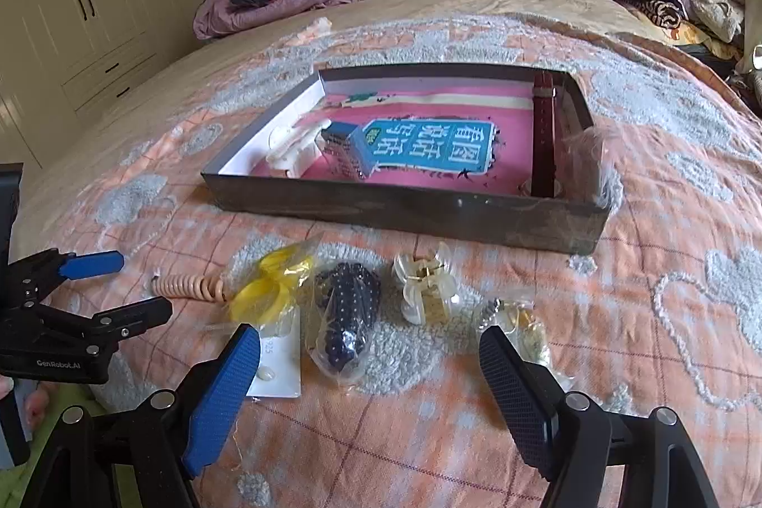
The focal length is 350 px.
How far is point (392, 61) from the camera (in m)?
0.48
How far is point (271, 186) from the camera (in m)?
0.24
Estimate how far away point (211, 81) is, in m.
0.66
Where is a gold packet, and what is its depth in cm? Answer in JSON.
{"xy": [518, 328], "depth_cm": 15.3}
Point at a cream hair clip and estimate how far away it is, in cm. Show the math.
Position in the image: (423, 288)
Edge pixels: (419, 255), (434, 322)
Size in pixels = √((434 − 419)² + (322 − 255)²) = 69 px
Actual size ≈ 3.8 cm
Distance = focal length × actual size ÷ size in pixels = 350 × 3.8 ÷ 69 = 19.3 cm
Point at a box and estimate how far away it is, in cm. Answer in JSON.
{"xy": [406, 209], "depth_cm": 21.1}
